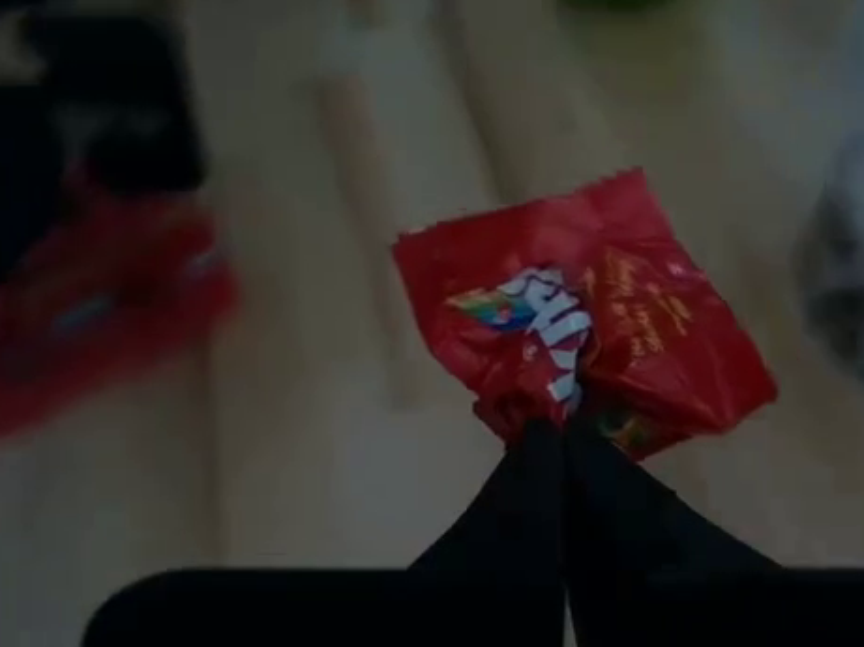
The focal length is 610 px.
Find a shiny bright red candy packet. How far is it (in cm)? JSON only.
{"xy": [574, 315], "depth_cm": 11.0}
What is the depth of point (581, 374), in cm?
10.5
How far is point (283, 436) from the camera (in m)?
0.23
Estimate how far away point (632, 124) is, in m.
0.29
